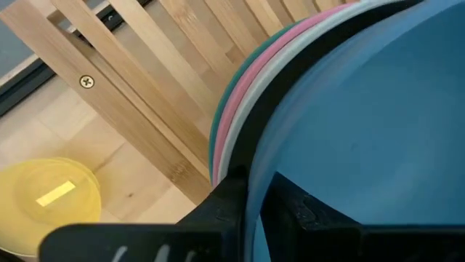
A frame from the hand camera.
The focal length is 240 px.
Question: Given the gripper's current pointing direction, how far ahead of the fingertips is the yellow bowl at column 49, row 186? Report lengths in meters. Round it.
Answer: 0.16 m ahead.

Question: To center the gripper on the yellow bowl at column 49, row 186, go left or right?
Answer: Left, as far as I can tell.

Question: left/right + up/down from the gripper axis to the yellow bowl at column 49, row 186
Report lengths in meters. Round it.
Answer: Move 0.25 m left and 0.11 m down.

